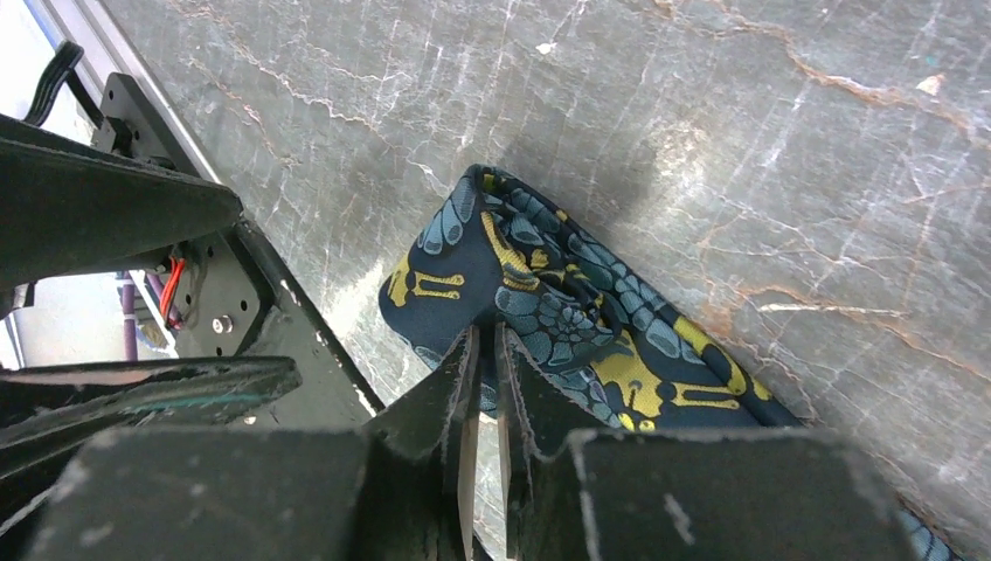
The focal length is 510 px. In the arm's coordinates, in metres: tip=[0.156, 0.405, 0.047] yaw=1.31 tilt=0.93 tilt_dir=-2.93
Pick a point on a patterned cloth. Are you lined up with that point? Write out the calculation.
Patterned cloth: pixel (504, 263)
Spot straight below the gripper: (487, 338)
Gap right in the image ≈ 0.008 m
Gap up in the image ≈ 0.023 m
Image right, in the arm's axes = (cos(yaw), sin(yaw)) = (cos(1.31), sin(1.31)) = (0.258, 0.966)
Image up, in the arm's axes = (-sin(yaw), cos(yaw)) = (-0.966, 0.258)
Move = gap right · image right + gap up · image up = 0.008 · (0.258, 0.966) + 0.023 · (-0.966, 0.258) = (-0.020, 0.014) m
Target = tip + move = (0.156, 0.405) + (-0.020, 0.014) = (0.136, 0.419) m
Distance to move = √((-0.020)² + 0.014²) = 0.024 m
Lined up (within 0.02 m)? 0.024 ≥ 0.02, so no
